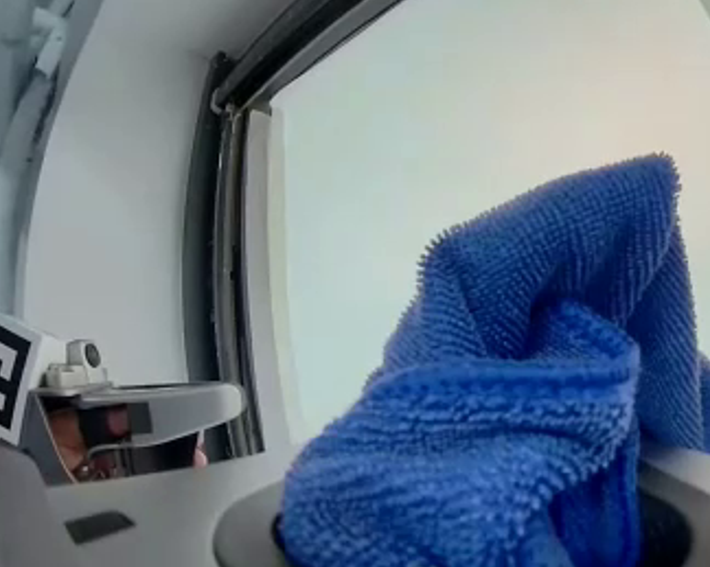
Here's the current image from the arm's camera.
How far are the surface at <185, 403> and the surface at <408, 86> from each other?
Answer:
16.2in
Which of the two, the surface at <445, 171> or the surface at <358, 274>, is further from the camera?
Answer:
the surface at <358, 274>
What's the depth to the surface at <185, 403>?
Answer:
8.4in
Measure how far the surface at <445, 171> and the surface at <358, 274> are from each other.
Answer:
7.0in
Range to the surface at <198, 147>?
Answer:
23.7in
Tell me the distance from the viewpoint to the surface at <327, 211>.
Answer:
19.6in
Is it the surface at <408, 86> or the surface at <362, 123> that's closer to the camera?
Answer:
the surface at <408, 86>
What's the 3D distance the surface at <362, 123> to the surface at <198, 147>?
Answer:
13.2in
